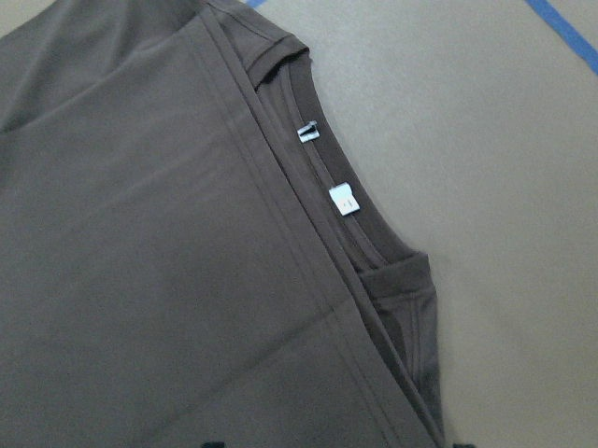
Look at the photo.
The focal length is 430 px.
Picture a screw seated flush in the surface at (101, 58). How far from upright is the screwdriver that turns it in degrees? 1
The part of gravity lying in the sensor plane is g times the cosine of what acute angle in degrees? 69
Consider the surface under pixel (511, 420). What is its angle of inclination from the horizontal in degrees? 0
